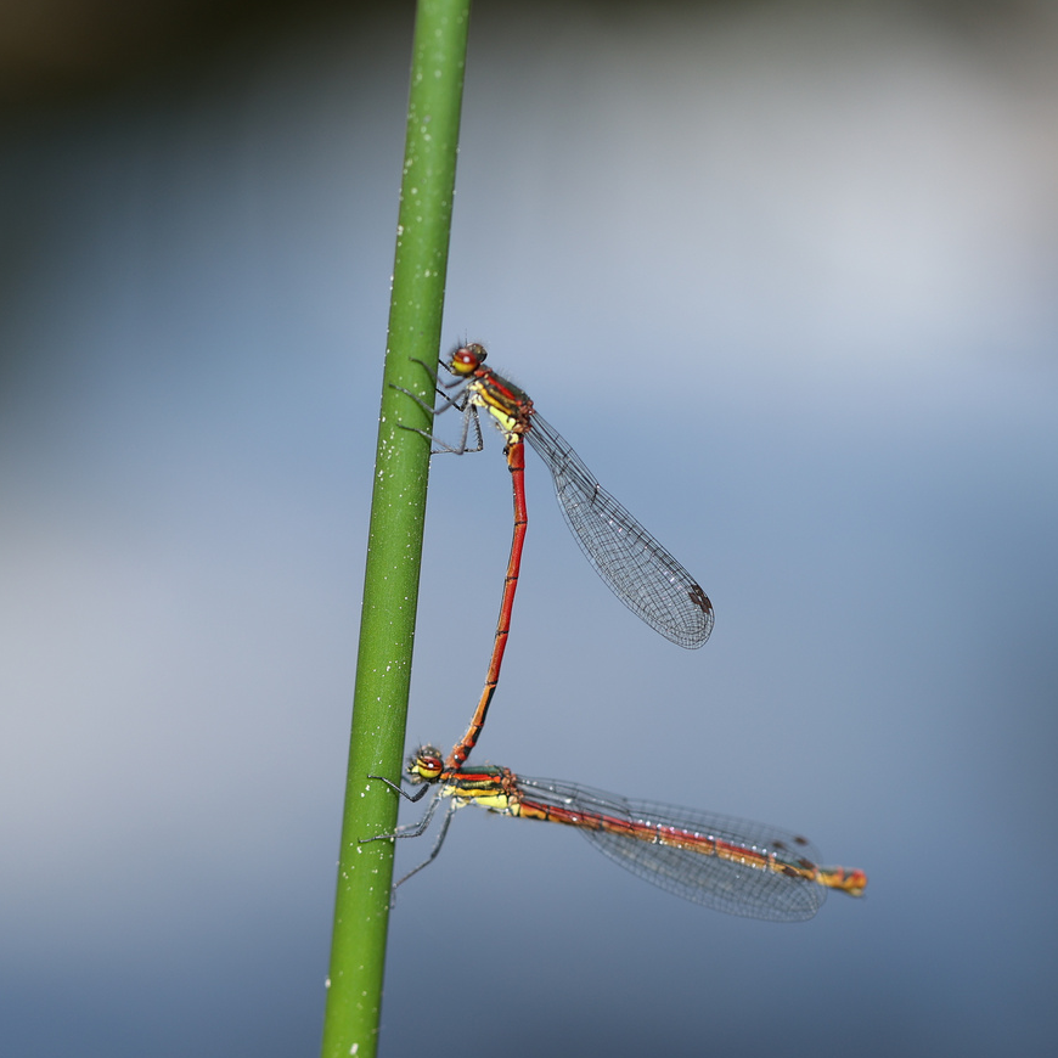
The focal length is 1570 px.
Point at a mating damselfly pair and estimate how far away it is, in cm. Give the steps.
Pixel: (660, 603)
Opposite edges: (455, 352), (712, 907)
Apparent span = sqrt((712 - 455)^2 + (907 - 352)^2) = 612 px
Physical span: about 4.6 cm
Distance = focal length * physical span / apparent span = 1570 * 4.6 / 612 = 11.8 cm
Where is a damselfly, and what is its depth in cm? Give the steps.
Pixel: (648, 840)
Opposite edges: (407, 777), (861, 892)
Apparent span = sqrt((861 - 407)^2 + (892 - 777)^2) = 468 px
Physical span: about 3.5 cm
Distance = focal length * physical span / apparent span = 1570 * 3.5 / 468 = 11.7 cm
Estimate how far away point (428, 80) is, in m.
0.07
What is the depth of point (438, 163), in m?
0.07
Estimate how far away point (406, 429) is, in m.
0.07
